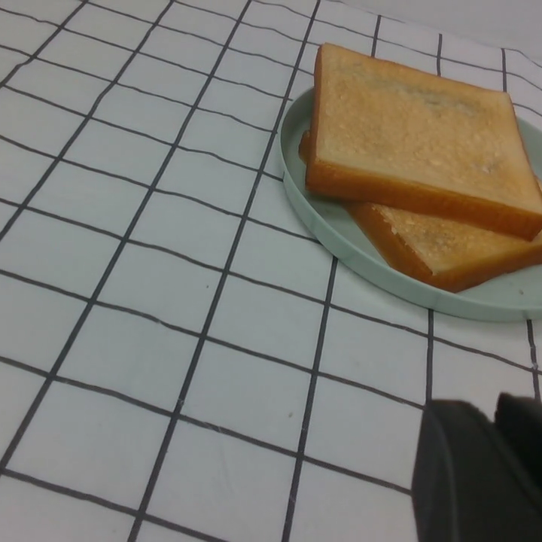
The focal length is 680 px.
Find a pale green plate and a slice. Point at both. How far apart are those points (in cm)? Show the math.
Pale green plate: pixel (533, 292), depth ~ 32.6 cm
Slice: pixel (415, 136), depth ~ 33.8 cm
Difference in the image plane ~ 9.3 cm
Depth difference = 33.8 - 32.6 = 1.2 cm
Distance = sqrt(difference in the image plane**2 + depth difference**2) = sqrt(9.3**2 + 1.2**2) = 9.4 cm
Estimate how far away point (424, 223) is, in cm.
31.4
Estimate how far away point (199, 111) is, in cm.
37.6
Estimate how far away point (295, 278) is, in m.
0.301
